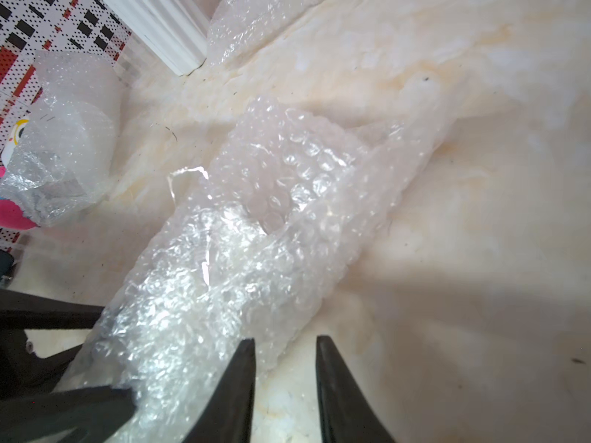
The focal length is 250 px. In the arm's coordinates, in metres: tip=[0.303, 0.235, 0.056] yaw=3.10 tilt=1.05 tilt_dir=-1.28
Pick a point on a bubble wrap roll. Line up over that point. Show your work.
Bubble wrap roll: at (246, 22)
Going straight down, the gripper lands at: (327, 360)
Gap right in the picture ≈ -0.043 m
Gap up in the picture ≈ 0.273 m
Picture right, in the arm's axes = (cos(yaw), sin(yaw)) = (cos(3.10), sin(3.10)) = (-0.999, 0.042)
Picture up, in the arm's axes = (-sin(yaw), cos(yaw)) = (-0.042, -0.999)
Move = gap right × picture right + gap up × picture up = -0.043 × (-0.999, 0.042) + 0.273 × (-0.042, -0.999) = (0.031, -0.275) m
Target = tip + move = (0.303, 0.235) + (0.031, -0.275) = (0.334, -0.040) m
Length of the move = √(0.031² + (-0.275)²) = 0.277 m
Lined up before the move (within 0.02 m)? 0.277 ≥ 0.02, so no
